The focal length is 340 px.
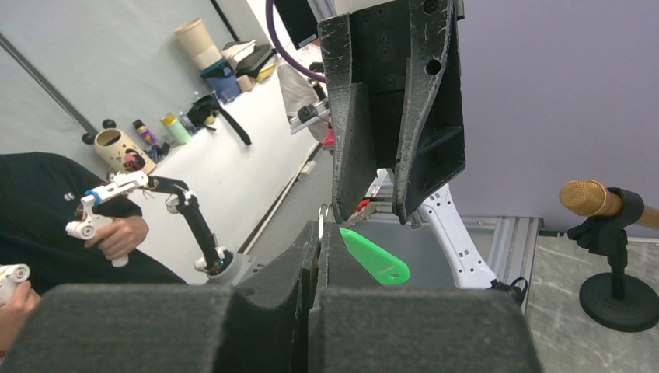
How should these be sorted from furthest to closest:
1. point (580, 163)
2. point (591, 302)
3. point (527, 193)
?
point (527, 193), point (580, 163), point (591, 302)

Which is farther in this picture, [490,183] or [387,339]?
[490,183]

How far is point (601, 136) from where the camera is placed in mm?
598

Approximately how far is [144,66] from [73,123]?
63.5 cm

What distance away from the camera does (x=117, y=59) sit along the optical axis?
2284 millimetres

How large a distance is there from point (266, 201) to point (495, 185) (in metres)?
2.36

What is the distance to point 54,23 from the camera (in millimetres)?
2030

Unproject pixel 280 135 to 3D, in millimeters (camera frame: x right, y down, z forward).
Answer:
(-499, -450, 3085)

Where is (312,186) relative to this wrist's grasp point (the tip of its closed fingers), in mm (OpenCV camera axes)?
(-195, -8, 2829)

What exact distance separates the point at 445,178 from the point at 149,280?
1214 mm

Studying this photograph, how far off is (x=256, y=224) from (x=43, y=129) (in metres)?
1.52

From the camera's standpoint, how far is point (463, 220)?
0.88 metres

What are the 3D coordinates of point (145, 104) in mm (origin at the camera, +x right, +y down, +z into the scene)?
(-1366, -578, 2408)

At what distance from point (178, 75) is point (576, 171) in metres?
2.71

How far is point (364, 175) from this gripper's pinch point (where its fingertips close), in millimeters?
51

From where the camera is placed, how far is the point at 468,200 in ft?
2.80

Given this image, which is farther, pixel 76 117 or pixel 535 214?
pixel 76 117

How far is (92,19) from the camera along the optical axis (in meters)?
2.18

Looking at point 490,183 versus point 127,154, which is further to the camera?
point 127,154

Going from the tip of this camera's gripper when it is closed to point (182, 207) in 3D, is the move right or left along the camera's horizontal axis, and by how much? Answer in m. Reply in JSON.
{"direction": "left", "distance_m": 0.423}

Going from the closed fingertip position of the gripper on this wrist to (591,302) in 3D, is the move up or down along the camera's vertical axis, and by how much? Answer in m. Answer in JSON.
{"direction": "down", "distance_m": 0.191}

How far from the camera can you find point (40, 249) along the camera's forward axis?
0.91 m

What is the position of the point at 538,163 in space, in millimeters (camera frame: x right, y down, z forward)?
(421, -44, 692)

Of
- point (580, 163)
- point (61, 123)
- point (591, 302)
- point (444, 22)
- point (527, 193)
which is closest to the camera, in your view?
point (444, 22)

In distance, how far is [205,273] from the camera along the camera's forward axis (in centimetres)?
105.3

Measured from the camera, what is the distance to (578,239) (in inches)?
19.46

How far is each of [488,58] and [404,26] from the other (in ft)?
1.61
